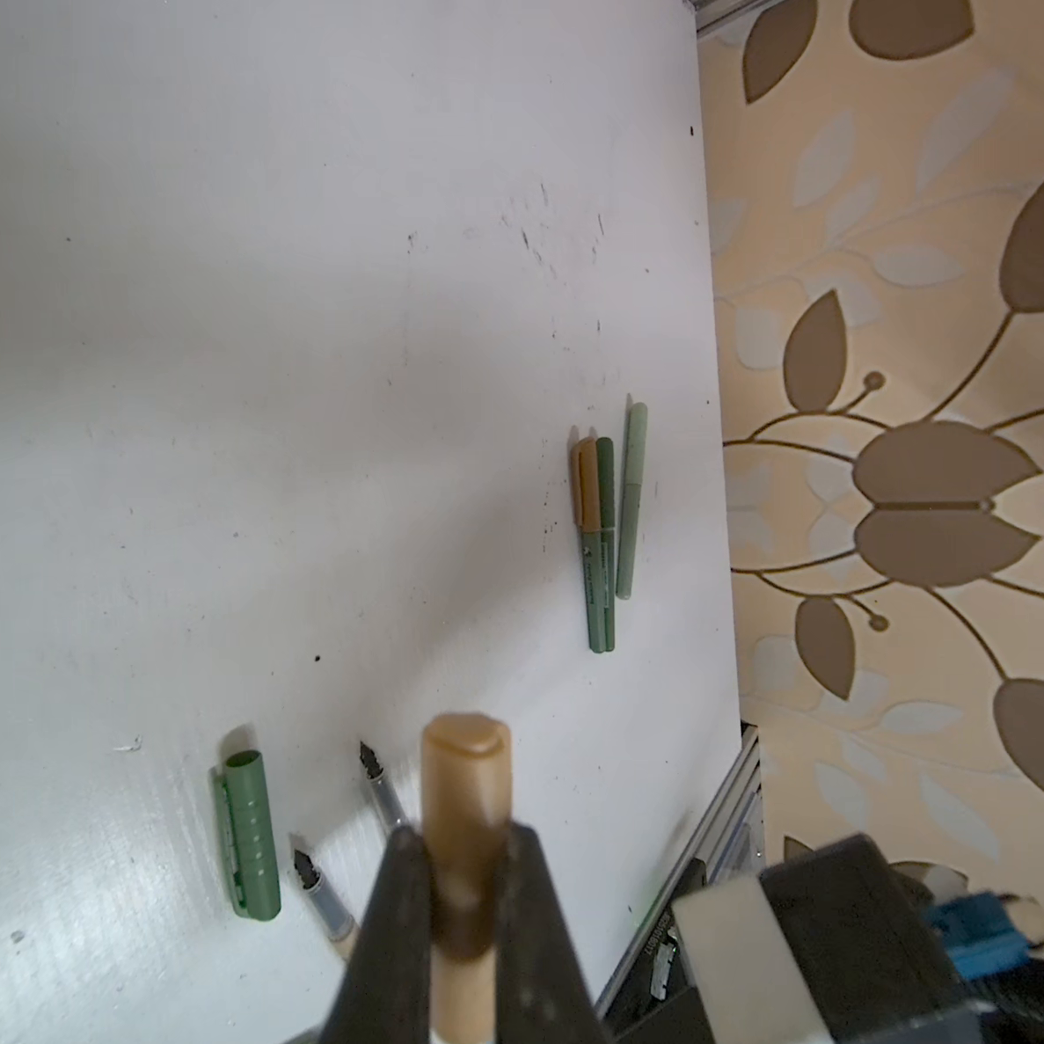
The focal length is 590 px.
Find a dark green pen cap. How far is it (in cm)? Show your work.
Pixel: (252, 846)
Edges: (234, 754), (256, 920)
Span in pixels = sqrt((256 - 234)^2 + (920 - 754)^2) = 167 px
Actual span: about 5.9 cm
Distance from the camera = focal length * actual span / span in pixels = 590 * 5.9 / 167 = 20.8 cm
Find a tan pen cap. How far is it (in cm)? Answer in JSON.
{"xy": [467, 786], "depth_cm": 8.0}
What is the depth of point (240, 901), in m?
0.21
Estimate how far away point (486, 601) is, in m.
0.32
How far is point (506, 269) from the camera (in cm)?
33.3
